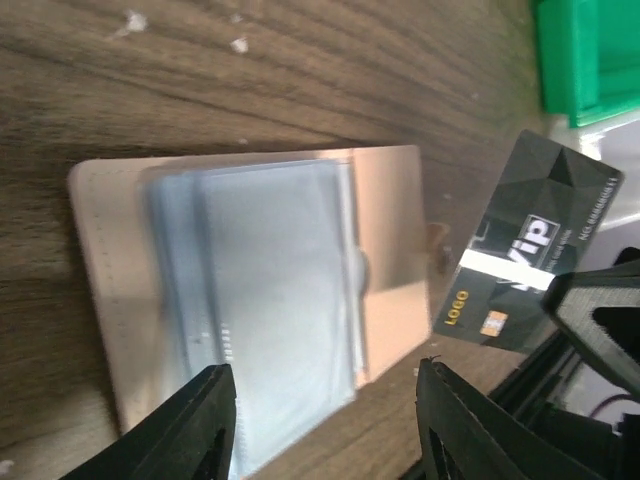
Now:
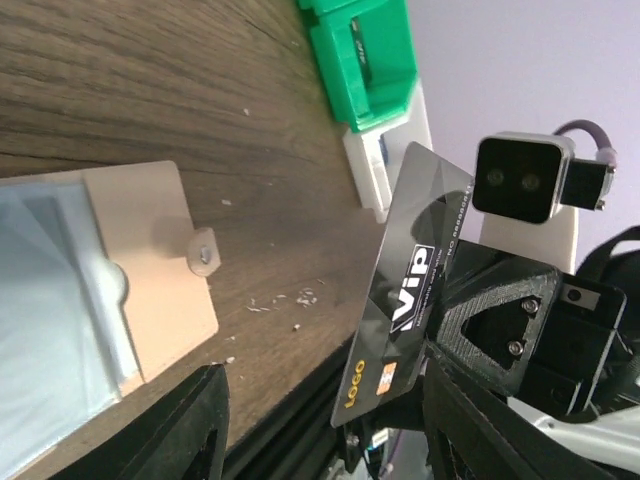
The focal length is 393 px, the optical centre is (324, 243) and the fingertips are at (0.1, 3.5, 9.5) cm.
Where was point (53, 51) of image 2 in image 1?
[338, 21]
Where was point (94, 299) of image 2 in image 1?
[348, 283]
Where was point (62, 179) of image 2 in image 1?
[338, 157]
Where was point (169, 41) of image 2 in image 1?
[424, 14]
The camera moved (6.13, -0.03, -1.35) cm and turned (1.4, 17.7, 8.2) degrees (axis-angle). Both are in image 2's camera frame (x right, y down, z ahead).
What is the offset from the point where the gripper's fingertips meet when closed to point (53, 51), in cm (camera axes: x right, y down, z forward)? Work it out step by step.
Same point in image 1: (338, 21)
Lens distortion: small
Without the rotation = (338, 21) rotated by (-1.4, -17.7, -8.2) degrees = (182, 32)
Shift in x = 182 − 53 = 129 px
Pixels from centre = 182 − 324 = -142 px
Depth = (focal length × move right − pixels from centre × move ahead) / shift = (393 × 6.13 − (-142) × (-1.35)) / 129 = (2409.09 − 191.7) / 129 = 2217.39 / 129 = 17.2 cm
Right of the camera ≈ -12.0 cm
Down from the camera ≈ -8.5 cm
Offset = (right, down, depth) − fingertips = (-12.0, -8.5, 17.2) − (0.1, 3.5, 9.5) = (-12.1, -12.0, 7.7) cm
Is that point where the fingertips would close? no
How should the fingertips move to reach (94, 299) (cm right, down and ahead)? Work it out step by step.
Same point in image 1: (348, 283)
Lens distortion: small
Without the rotation = (348, 283) rotated by (-1.4, -17.7, -8.2) degrees = (231, 299)
Shift in x = 231 − 94 = 137 px
Pixels from centre = 231 − 324 = -93 px
Depth = (focal length × move right − pixels from centre × move ahead) / shift = (393 × 6.13 − (-93) × (-1.35)) / 137 = (2409.09 − 125.55) / 137 = 2283.54 / 137 = 16.7 cm
Right of the camera = (x − centre x) × depth / focal length = (94 − 324) × 16.7 / 393 = -9.8 cm
Down from the camera = (y − centre y) × depth / focal length = (299 − 243) × 16.7 / 393 = 2.4 cm
Offset = (right, down, depth) − fingertips = (-9.8, 2.4, 16.7) − (0.1, 3.5, 9.5) = (-9.9, -1.1, 7.2) cm
Is that point where the fingertips would close? no
